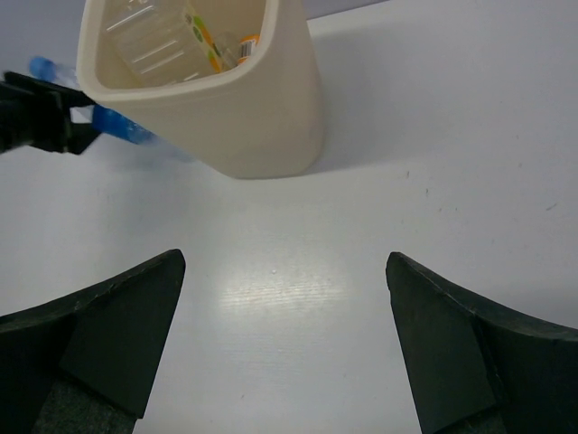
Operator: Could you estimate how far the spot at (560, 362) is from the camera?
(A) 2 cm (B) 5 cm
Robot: B
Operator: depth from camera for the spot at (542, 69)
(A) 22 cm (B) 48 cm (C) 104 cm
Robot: B
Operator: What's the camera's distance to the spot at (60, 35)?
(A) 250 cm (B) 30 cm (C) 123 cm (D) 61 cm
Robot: D
